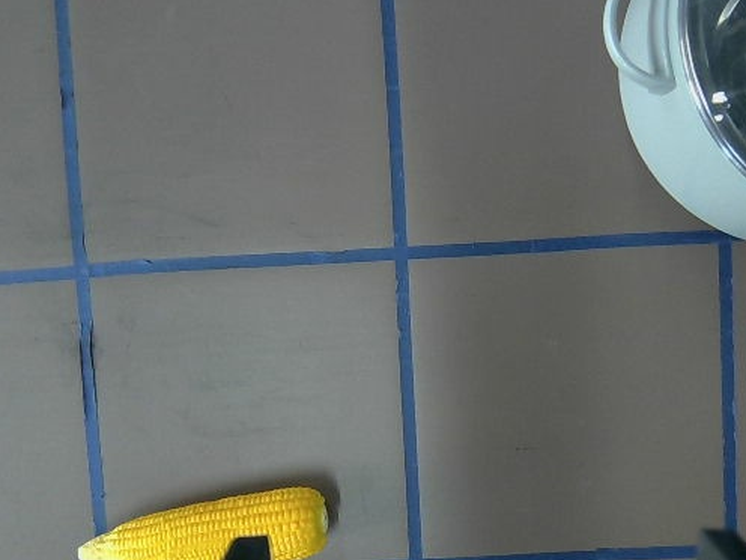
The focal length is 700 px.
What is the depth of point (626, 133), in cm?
51.0
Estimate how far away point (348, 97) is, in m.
0.51
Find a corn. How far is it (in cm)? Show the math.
Pixel: (187, 538)
Edges: (80, 559), (327, 518)
Size in the image = sqrt((327 - 80)^2 + (559 - 518)^2) = 250 px
True size ≈ 18.6 cm
Depth = focal length * true size / size in the image = 700 * 18.6 / 250 = 52.1 cm
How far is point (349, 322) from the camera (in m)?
0.52
